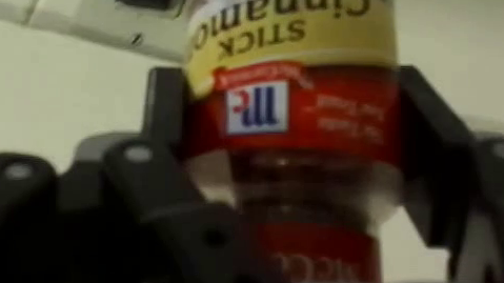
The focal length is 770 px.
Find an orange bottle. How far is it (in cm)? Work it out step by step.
Position in the image: (301, 115)
Edges: (188, 94), (398, 94)
Size in pixels = 398 - 188 = 210 px
True size: about 3.9 cm
Distance = focal length * true size / size in pixels = 770 * 3.9 / 210 = 14.3 cm
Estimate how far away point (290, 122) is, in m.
0.136
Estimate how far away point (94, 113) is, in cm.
36.2
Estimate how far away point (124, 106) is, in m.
0.361
